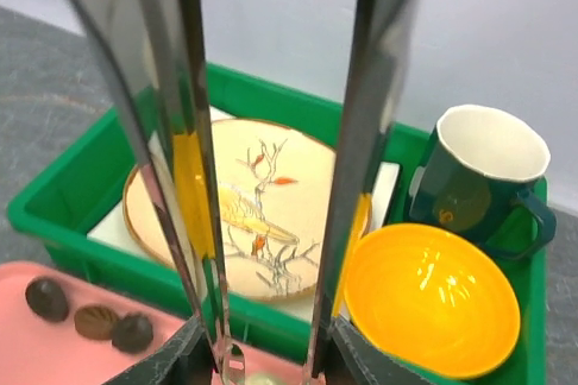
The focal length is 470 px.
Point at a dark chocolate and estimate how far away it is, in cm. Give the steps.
Position in the image: (45, 297)
Opposite edges: (36, 278), (58, 322)
Size in pixels = sqrt((58 - 36)**2 + (322 - 278)**2) = 49 px
Real size ~ 3.6 cm
Depth = focal length * real size / size in pixels = 470 * 3.6 / 49 = 34.5 cm
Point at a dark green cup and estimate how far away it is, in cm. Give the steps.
Position in the image: (508, 152)
Opposite edges: (426, 151), (546, 206)
Size in pixels = sqrt((546 - 426)**2 + (206 - 151)**2) = 132 px
Real size ~ 9.1 cm
Depth = focal length * real size / size in pixels = 470 * 9.1 / 132 = 32.4 cm
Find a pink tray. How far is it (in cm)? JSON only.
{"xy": [11, 365], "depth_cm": 31.1}
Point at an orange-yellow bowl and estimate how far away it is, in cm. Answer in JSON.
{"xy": [428, 300], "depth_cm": 34.8}
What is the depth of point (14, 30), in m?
0.563
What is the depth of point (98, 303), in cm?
34.0
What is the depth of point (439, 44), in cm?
43.3
